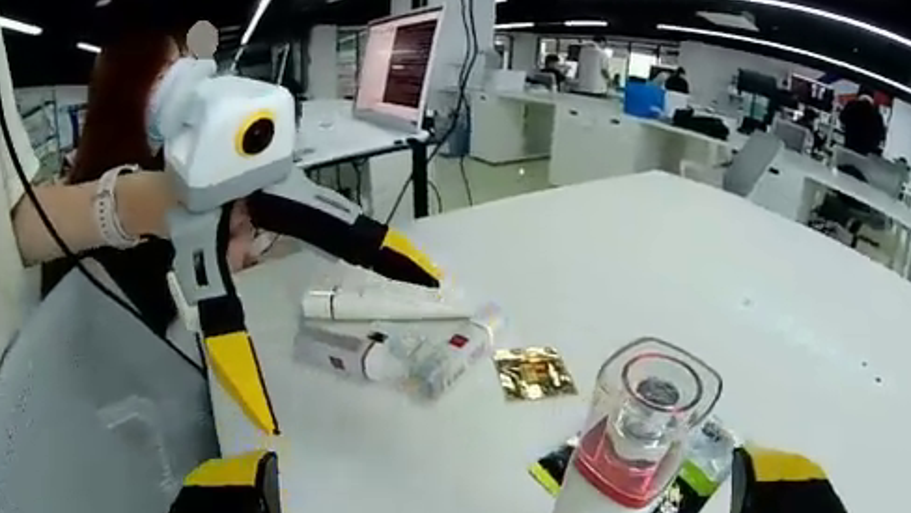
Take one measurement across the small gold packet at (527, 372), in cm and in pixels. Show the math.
Physical size ≈ 6.2 cm
Opposite edges: (500, 375), (567, 370)
Size in pixels = √((567 − 500)² + (375 − 370)²) = 67 px
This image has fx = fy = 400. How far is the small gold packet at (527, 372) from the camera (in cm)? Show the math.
Depth = focal length × physical size / size in pixels = 400 × 6.2 / 67 = 37.0 cm
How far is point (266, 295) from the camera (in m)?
0.434
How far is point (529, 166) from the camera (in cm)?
375.4
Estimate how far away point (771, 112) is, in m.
4.065
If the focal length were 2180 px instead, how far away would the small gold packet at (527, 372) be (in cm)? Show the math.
Depth = focal length × physical size / size in pixels = 2180 × 6.2 / 67 = 201.7 cm
